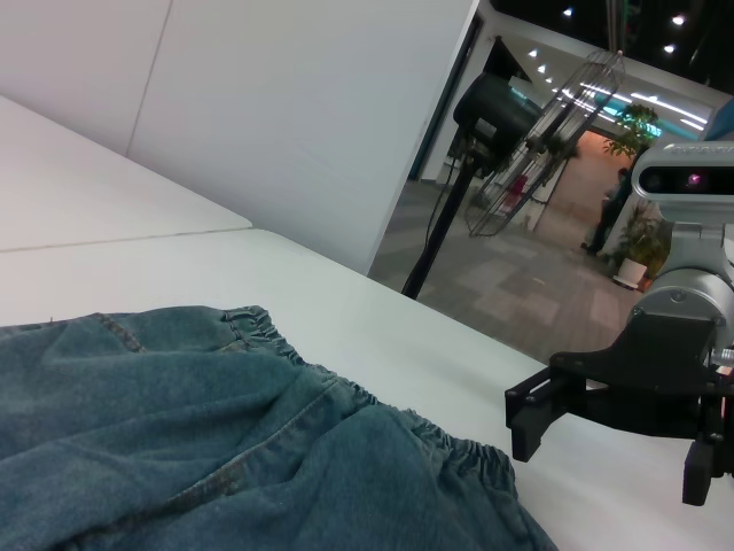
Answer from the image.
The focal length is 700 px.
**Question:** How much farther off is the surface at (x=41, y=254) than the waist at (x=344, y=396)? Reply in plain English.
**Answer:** The difference in camera distance, the surface at (x=41, y=254) minus the waist at (x=344, y=396), is 0.116 m.

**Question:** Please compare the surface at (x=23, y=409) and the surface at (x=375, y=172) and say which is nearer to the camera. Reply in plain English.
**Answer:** Depth-wise, of the surface at (x=23, y=409) and the surface at (x=375, y=172), the nearer is the surface at (x=23, y=409).

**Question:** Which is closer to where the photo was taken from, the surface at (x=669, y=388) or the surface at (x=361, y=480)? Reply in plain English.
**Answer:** Of the surface at (x=669, y=388) and the surface at (x=361, y=480), nearest the camera position is the surface at (x=669, y=388).

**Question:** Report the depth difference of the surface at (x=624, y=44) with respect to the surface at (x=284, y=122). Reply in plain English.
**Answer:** Depth-wise, the surface at (x=624, y=44) exceeds the surface at (x=284, y=122) by 4.029 m.

